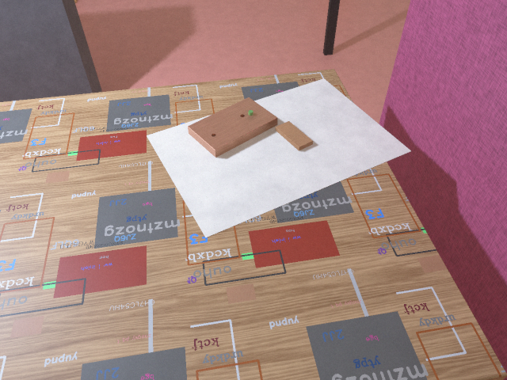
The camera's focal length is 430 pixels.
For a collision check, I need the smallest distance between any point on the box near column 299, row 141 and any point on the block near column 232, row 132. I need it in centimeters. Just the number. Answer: 1.2
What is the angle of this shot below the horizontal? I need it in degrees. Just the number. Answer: 47
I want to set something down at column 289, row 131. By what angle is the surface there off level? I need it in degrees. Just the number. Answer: 0
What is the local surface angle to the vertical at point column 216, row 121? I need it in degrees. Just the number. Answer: 90
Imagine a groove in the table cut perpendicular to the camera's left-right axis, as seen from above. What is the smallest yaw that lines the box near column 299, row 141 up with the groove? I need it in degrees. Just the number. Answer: 34
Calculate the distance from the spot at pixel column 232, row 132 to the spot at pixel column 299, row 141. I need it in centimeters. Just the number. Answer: 15.5
